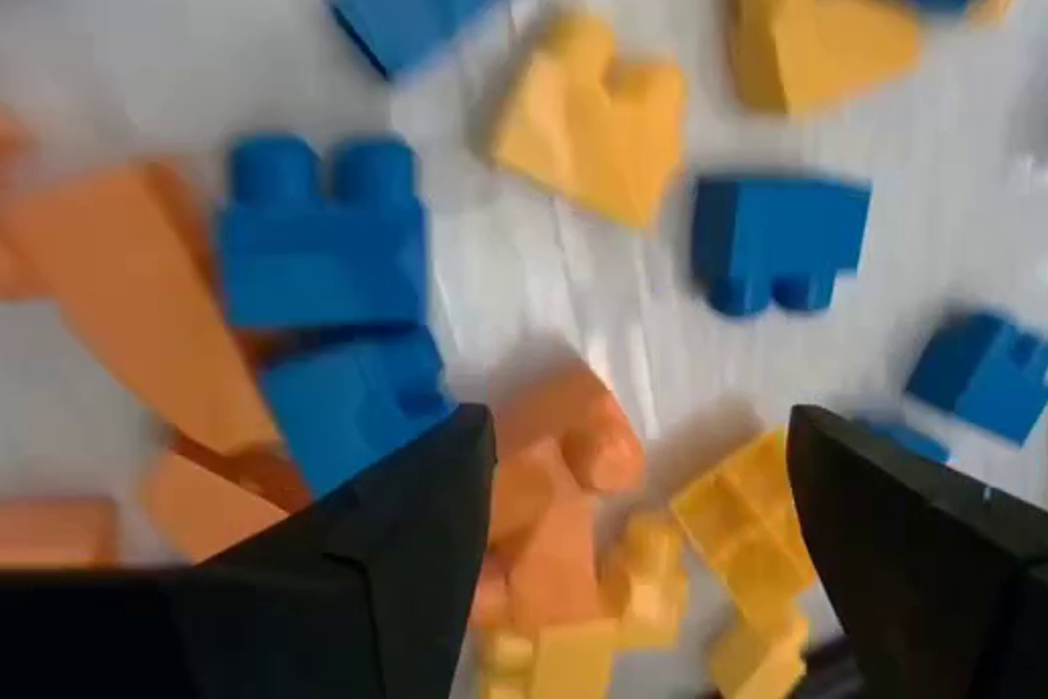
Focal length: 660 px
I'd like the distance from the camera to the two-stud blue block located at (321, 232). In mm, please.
211 millimetres
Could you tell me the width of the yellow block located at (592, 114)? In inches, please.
2.6 inches
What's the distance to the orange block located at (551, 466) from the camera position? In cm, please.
25.9 centimetres
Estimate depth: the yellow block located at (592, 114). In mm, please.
224 millimetres
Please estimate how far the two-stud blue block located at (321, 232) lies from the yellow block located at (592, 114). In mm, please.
97 millimetres
